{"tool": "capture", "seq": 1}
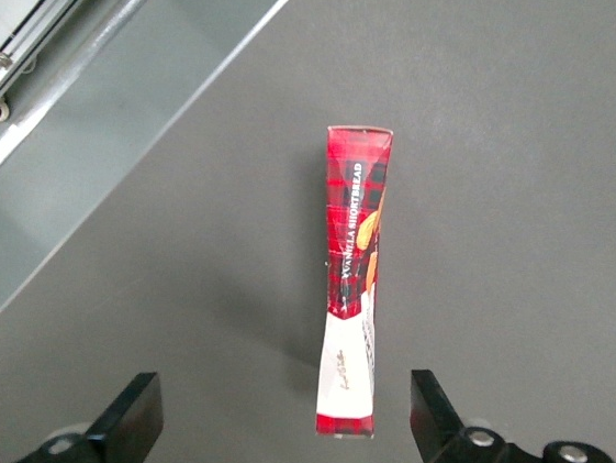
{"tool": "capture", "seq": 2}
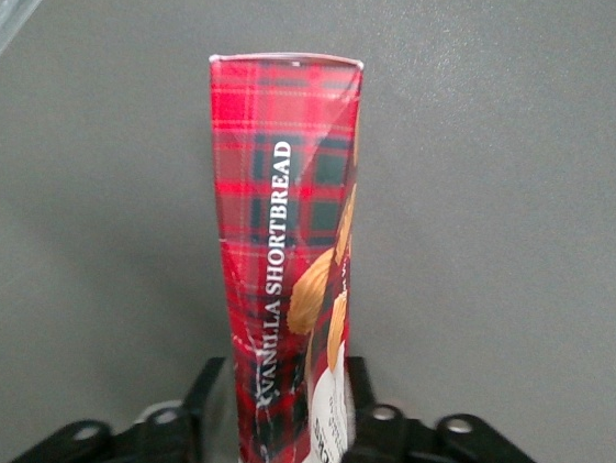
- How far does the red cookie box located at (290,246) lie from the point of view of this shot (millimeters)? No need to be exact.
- Approximately 114 mm.
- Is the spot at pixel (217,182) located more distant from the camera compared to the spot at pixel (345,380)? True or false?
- false
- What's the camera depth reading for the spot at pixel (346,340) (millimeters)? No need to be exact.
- I'd say 231 mm.
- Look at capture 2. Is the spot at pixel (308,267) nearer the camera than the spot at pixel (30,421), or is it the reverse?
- That would be the spot at pixel (308,267).
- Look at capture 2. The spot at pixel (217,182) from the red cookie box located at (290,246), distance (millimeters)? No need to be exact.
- Close to 25 mm.
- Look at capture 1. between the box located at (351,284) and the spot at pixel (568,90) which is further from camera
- The spot at pixel (568,90) is deeper.
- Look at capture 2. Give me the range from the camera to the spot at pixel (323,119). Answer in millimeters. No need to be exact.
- Its depth is about 111 mm.
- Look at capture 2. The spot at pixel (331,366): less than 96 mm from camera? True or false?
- false
